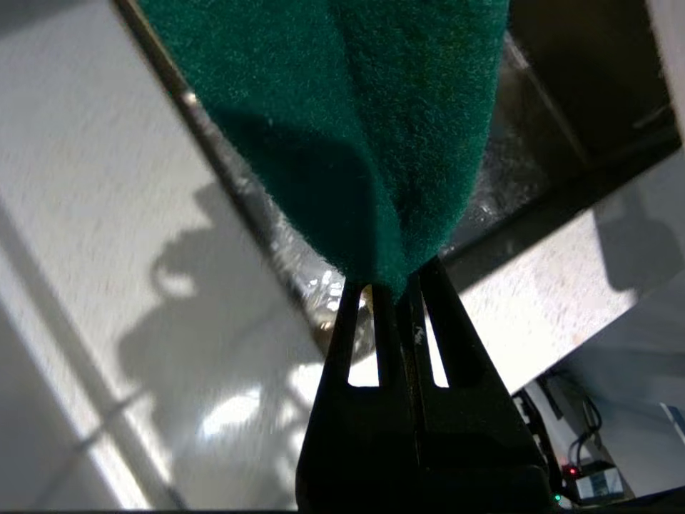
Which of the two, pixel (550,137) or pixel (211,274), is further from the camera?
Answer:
pixel (550,137)
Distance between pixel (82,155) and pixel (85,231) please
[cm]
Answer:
6.7
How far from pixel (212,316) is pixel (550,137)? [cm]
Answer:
56.5
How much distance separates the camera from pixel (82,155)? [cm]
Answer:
40.4
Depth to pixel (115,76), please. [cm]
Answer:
41.8
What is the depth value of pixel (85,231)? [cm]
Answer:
39.3
